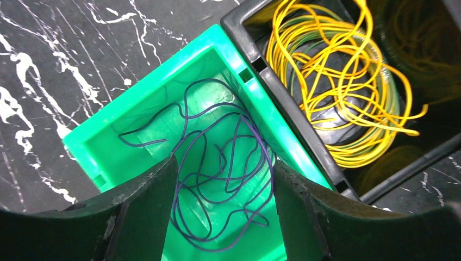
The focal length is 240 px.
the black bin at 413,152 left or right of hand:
right
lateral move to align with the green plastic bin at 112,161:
7.3 centimetres left
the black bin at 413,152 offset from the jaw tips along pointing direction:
2.4 centimetres
